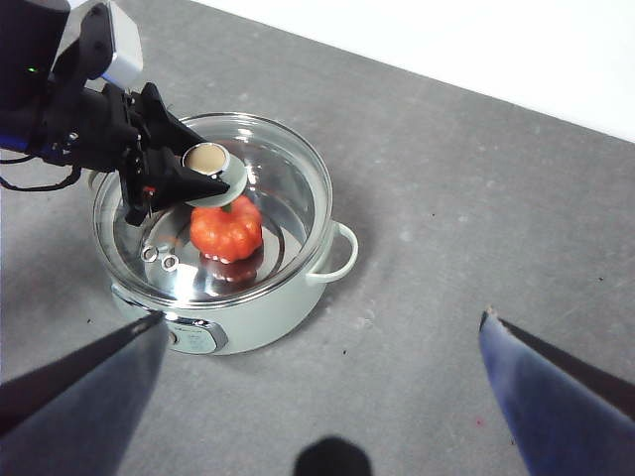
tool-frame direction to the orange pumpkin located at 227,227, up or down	down
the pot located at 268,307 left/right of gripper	left
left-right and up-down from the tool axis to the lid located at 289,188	4.2 centimeters to the left, then 6.7 centimeters down
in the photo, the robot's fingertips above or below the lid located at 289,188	below
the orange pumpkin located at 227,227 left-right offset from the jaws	10.3 centimeters to the left
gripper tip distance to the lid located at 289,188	41.0 centimeters
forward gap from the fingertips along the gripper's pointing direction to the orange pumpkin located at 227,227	33.0 centimeters
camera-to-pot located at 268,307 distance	42.5 centimeters
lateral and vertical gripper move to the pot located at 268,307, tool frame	5.4 centimeters to the left, then 14.5 centimeters down
